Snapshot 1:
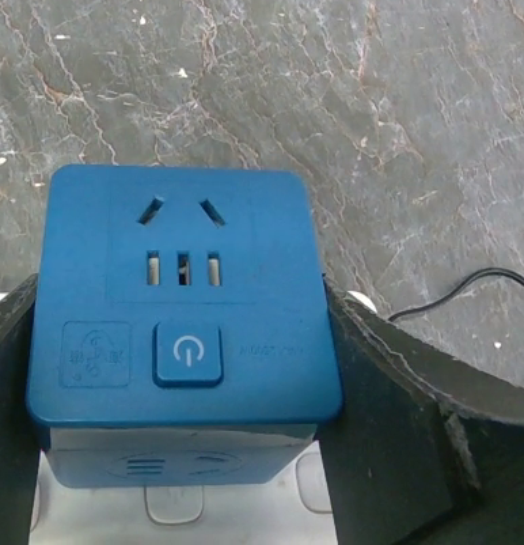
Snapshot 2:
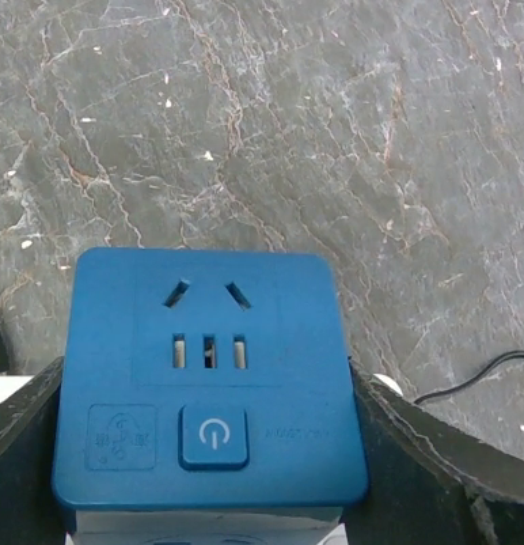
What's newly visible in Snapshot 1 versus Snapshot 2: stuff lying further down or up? down
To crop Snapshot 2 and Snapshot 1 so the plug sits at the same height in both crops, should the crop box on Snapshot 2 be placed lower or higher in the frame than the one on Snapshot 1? lower
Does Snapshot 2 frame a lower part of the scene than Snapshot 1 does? no
